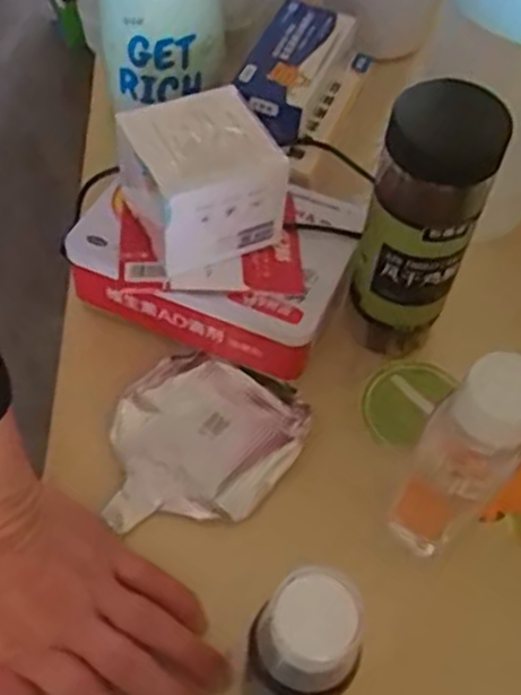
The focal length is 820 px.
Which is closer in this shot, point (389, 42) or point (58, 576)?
point (58, 576)

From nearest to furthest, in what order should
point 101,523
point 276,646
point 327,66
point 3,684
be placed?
point 276,646
point 3,684
point 101,523
point 327,66

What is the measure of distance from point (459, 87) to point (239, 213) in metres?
0.12

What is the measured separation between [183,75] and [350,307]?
17.8cm

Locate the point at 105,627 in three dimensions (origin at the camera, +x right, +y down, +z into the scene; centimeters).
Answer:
(-7.0, 12.5, 36.5)

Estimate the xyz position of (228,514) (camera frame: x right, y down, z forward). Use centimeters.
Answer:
(-1.6, 8.6, 42.0)

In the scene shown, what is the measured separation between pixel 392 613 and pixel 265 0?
0.41m

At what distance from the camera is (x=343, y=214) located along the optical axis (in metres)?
0.47

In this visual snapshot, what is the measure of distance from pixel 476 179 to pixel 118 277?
19.2 centimetres

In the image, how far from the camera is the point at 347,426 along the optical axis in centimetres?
45.4

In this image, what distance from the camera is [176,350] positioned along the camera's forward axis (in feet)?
1.55

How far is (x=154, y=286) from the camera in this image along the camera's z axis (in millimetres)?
430

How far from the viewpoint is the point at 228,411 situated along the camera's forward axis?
45.1 cm

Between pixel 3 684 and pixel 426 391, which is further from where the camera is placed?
pixel 426 391

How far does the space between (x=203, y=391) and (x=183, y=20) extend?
0.21 meters

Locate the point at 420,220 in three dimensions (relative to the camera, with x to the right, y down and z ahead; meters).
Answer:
(0.074, -0.059, 0.384)

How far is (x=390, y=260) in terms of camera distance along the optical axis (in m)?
0.41

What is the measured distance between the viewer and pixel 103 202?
0.47m

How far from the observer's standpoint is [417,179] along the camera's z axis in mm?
368

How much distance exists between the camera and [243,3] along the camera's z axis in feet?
1.90

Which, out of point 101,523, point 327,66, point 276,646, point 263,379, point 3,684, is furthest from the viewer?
point 327,66

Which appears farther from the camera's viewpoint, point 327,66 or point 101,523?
point 327,66

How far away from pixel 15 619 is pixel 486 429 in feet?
0.72
